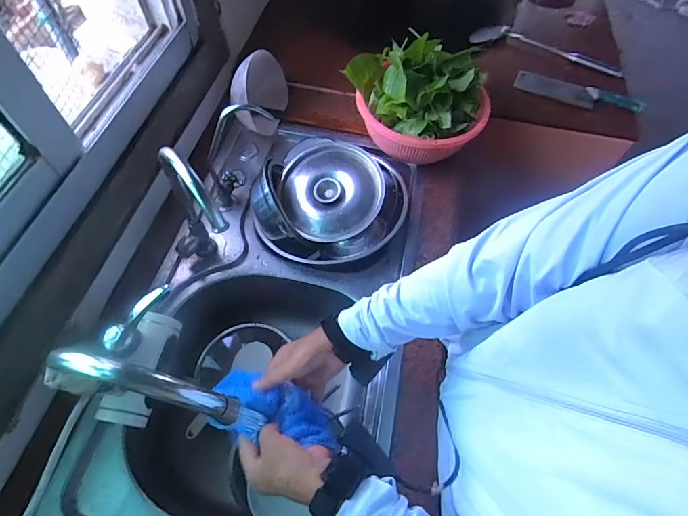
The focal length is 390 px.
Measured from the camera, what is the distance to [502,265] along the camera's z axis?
14.48 inches

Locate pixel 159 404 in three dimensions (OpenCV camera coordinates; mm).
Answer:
(-313, 249, 665)

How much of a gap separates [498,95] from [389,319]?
2.206ft

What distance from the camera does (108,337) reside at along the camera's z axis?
48.2 centimetres

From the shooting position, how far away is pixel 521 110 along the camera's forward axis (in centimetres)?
85.7

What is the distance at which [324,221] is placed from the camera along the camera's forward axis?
0.70 metres

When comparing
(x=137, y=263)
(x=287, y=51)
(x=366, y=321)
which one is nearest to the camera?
(x=366, y=321)

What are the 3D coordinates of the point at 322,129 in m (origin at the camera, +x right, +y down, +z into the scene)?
(-0.046, -0.278, 0.844)

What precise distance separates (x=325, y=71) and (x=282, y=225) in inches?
28.01

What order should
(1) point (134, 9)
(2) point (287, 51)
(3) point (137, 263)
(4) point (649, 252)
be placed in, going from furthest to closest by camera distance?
(2) point (287, 51), (1) point (134, 9), (3) point (137, 263), (4) point (649, 252)

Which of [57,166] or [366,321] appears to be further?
[57,166]

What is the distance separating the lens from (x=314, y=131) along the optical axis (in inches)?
32.91

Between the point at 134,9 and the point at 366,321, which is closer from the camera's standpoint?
the point at 366,321

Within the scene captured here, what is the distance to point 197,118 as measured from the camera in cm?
90.5

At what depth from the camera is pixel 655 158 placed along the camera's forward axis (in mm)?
266

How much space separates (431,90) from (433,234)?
249mm

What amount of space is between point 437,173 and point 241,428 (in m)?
0.59

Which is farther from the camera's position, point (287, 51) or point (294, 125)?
point (287, 51)

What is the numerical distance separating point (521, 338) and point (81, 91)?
78.7 cm

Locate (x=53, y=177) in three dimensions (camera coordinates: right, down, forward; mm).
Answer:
(-389, -108, 525)

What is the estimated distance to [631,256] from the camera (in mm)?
259

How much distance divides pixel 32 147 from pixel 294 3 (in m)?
0.86

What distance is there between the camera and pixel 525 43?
3.132 ft
